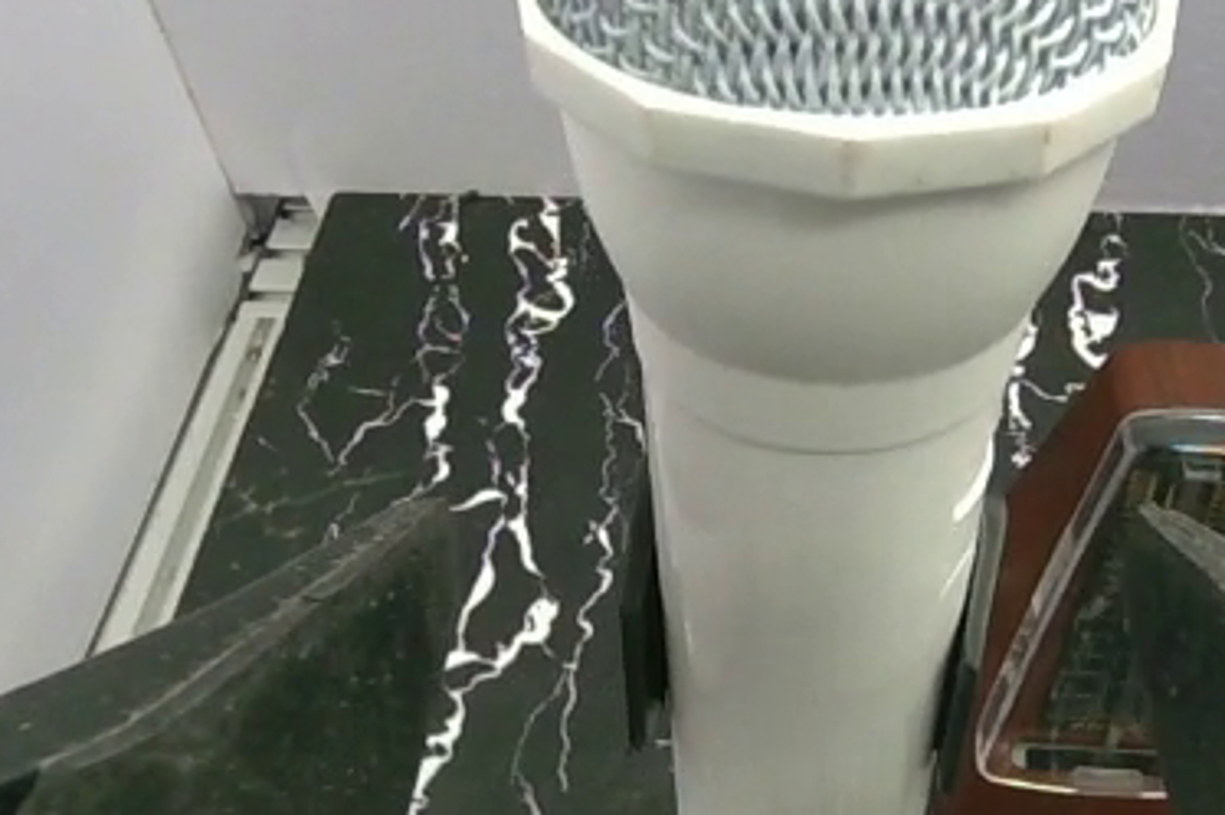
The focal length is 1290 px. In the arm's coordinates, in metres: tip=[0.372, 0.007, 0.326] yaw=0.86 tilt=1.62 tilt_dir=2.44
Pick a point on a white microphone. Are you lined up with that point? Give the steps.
White microphone: at (836, 407)
Where the gripper would land if lowered straight down: below the picture
Gap right in the picture ≈ 0.003 m
Gap up in the picture ≈ -0.021 m (as if seen from straight overhead; perspective puts the point's pixel above the landing spot)
Picture right, in the arm's axes = (cos(yaw), sin(yaw)) = (cos(0.86), sin(0.86)) = (0.652, 0.758)
Picture up, in the arm's axes = (-sin(yaw), cos(yaw)) = (-0.758, 0.652)
Move = gap right × picture right + gap up × picture up = 0.003 × (0.652, 0.758) + (-0.021) × (-0.758, 0.652) = (0.018, -0.011) m
Target = tip + move = (0.372, 0.007) + (0.018, -0.011) = (0.390, -0.004) m
Length of the move = √(0.018² + (-0.011)²) = 0.021 m
Lined up (within 0.02 m)? 0.021 ≥ 0.02, so no
